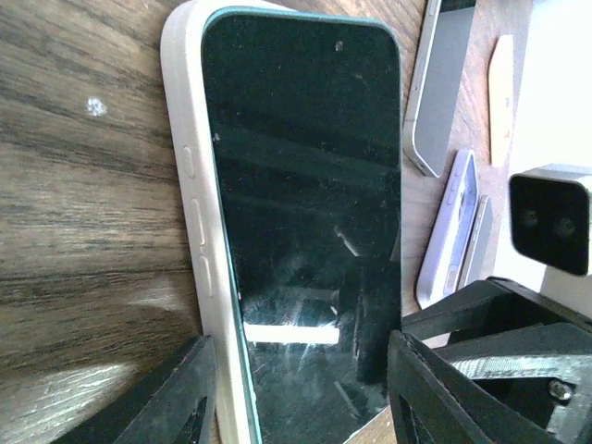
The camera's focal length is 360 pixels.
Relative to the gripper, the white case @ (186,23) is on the left.
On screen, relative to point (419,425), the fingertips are higher.
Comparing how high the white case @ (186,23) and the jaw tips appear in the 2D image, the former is higher.
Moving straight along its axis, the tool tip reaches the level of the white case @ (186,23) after 1.1 centimeters.
